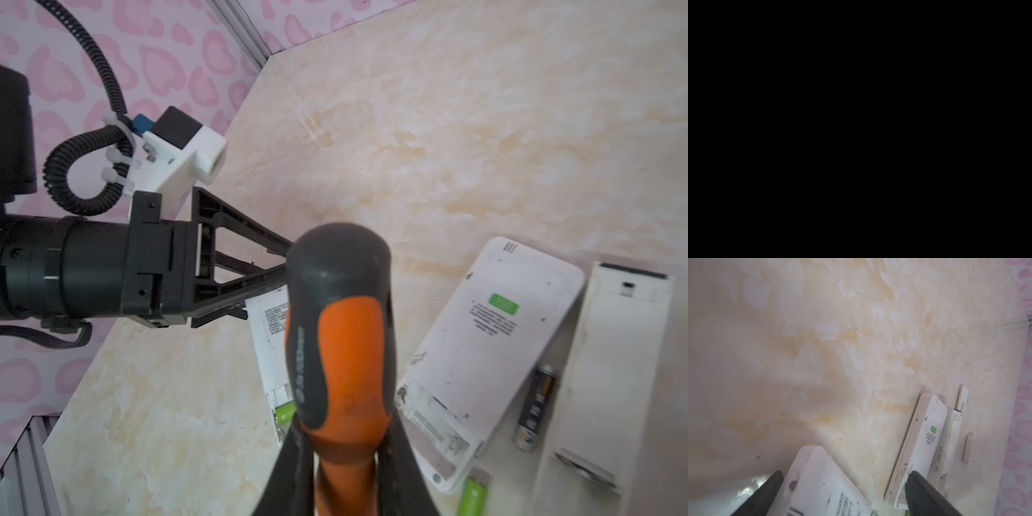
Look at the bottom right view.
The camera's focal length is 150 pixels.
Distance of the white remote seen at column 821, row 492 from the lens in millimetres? 89
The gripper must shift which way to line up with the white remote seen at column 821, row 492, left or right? left
